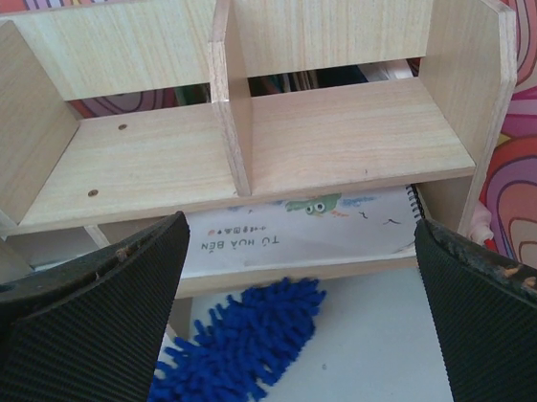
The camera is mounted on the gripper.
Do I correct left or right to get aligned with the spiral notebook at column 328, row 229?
right
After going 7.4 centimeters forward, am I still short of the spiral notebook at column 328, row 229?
yes
